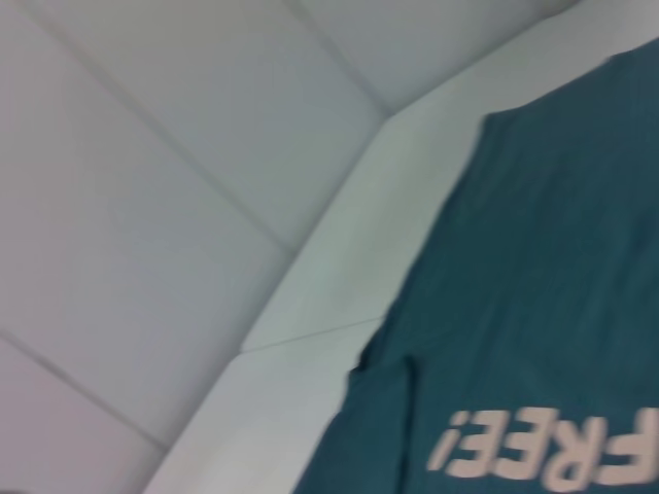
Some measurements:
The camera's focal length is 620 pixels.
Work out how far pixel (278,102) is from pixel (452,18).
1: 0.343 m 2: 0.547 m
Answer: 1
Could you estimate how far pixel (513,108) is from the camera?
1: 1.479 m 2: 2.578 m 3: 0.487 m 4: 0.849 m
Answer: 4
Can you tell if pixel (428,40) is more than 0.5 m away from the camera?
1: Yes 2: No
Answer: 1
